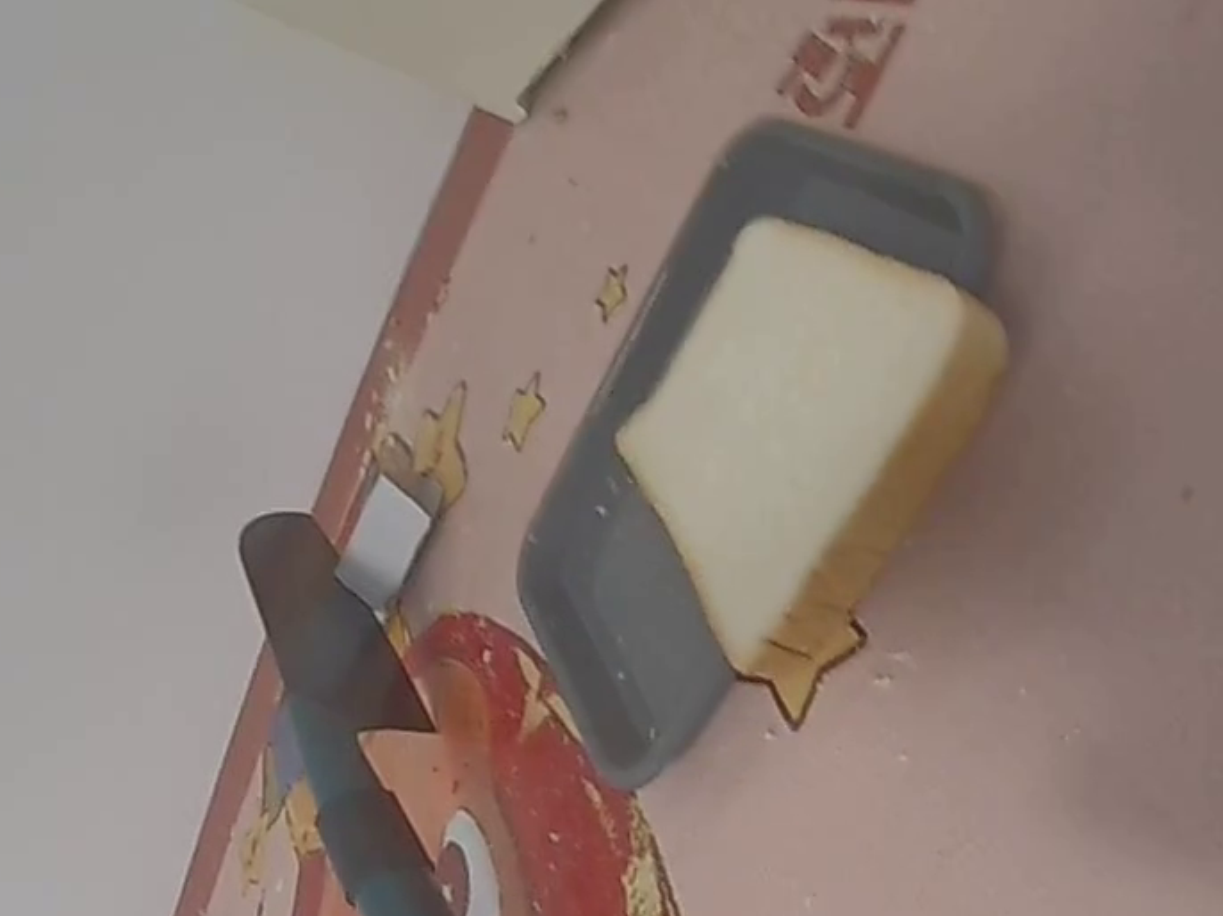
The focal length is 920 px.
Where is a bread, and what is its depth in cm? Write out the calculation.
Position in the image: (828, 384)
Edge pixels: (700, 593), (896, 260)
Apparent size = sqrt((896 - 700)**2 + (593 - 260)**2) = 386 px
Physical size ~ 7.4 cm
Depth = focal length * physical size / apparent size = 920 * 7.4 / 386 = 17.6 cm
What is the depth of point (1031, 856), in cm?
13.6
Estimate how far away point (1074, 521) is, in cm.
14.2
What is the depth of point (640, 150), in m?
0.31
